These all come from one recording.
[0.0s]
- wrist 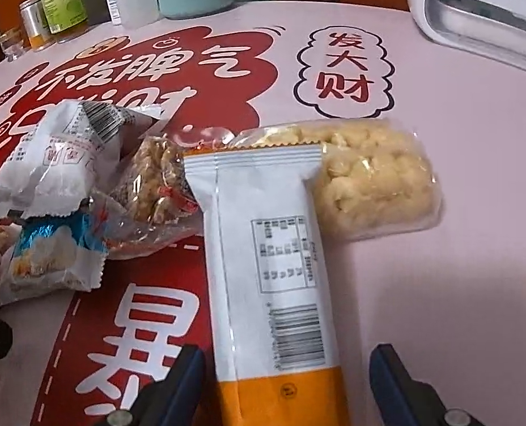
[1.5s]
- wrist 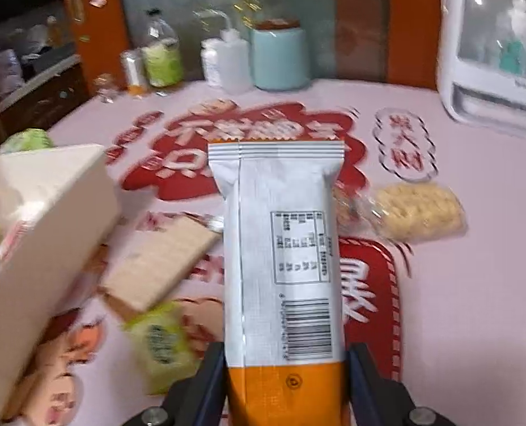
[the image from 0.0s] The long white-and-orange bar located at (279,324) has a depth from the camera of 9.8 cm.
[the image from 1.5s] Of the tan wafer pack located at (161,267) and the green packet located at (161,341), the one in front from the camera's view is the green packet.
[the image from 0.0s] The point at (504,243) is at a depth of 14.6 cm.
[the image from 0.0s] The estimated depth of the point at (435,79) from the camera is 26.6 cm.
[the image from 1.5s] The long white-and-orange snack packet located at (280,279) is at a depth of 10.5 cm.
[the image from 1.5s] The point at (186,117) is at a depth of 58.9 cm.
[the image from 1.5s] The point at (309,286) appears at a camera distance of 10.4 cm.
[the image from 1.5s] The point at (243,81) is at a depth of 64.9 cm.
